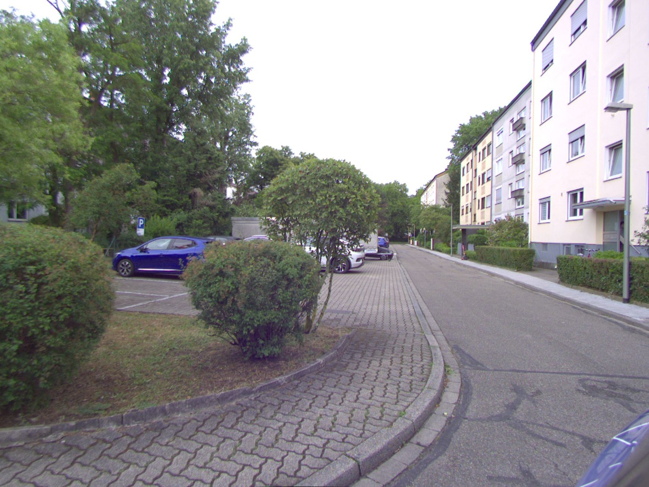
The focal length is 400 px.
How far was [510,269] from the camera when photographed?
756 inches

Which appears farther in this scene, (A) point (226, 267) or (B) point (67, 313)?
(B) point (67, 313)

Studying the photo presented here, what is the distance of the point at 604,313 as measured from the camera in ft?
29.0

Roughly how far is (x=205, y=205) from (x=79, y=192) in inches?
332

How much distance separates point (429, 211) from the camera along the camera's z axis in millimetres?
54576

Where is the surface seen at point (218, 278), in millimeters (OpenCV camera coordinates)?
(-1039, 324, 3863)

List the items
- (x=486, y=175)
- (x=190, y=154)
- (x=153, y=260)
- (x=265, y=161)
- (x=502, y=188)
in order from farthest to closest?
(x=265, y=161) → (x=486, y=175) → (x=502, y=188) → (x=190, y=154) → (x=153, y=260)

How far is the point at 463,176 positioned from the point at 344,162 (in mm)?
58224

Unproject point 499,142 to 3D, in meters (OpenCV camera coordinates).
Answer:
(17.40, -9.70, 41.14)

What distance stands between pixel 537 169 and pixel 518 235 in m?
4.03

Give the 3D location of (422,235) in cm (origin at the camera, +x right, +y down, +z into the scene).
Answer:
(1611, -121, 6771)

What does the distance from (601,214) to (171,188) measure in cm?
2071

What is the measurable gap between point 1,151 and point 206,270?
550 cm

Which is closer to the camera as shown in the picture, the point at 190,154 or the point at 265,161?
the point at 190,154

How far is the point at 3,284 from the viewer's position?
8.75ft

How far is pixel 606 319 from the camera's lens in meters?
8.08

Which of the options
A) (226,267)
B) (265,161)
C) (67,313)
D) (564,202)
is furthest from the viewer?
(265,161)

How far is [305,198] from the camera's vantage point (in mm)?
5693

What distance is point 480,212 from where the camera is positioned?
48.7m

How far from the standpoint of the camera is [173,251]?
13.1 meters

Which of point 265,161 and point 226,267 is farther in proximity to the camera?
point 265,161

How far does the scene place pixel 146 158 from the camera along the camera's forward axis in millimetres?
24980

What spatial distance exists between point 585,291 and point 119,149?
2669 centimetres
